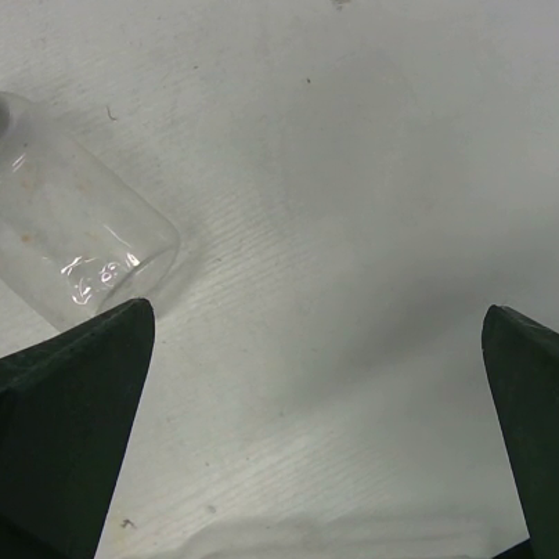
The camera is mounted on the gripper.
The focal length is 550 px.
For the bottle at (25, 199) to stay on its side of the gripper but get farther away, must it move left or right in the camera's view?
left

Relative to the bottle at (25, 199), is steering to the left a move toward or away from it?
toward

